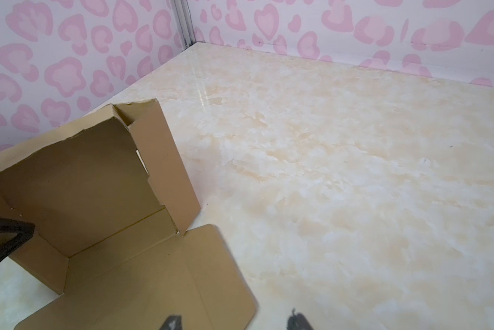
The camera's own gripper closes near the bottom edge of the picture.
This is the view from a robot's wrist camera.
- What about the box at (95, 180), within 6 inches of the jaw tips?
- no
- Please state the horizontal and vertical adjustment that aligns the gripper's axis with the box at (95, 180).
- left: 6.6 inches; down: 1.8 inches
